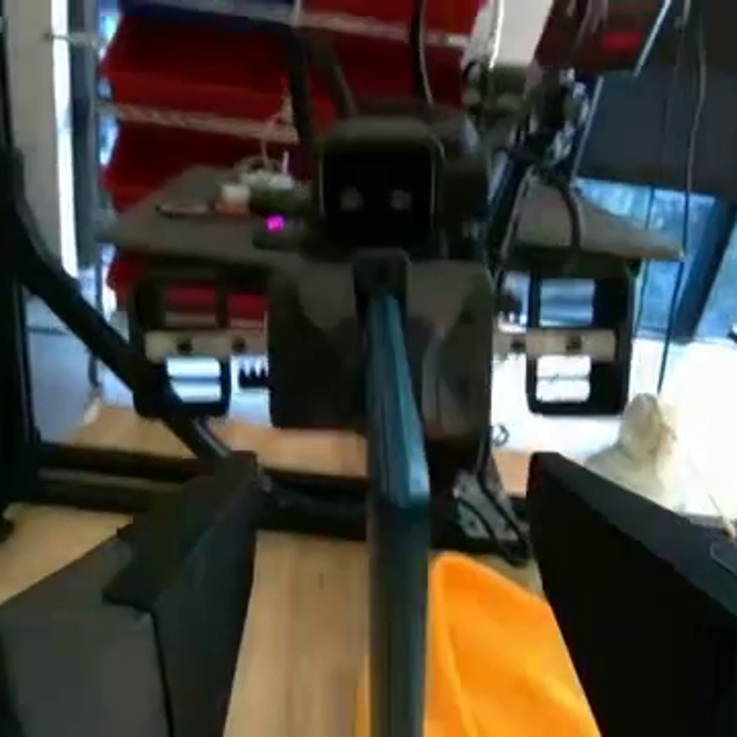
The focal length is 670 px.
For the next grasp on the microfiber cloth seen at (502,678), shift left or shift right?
Right, no doubt.
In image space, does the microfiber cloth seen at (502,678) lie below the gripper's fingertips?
Yes.
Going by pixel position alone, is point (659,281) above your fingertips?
Yes.
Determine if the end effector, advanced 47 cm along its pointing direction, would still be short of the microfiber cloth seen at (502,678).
no
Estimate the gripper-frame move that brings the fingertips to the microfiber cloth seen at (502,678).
Go 8.8 cm to the right, 27.3 cm down and 22.6 cm forward.
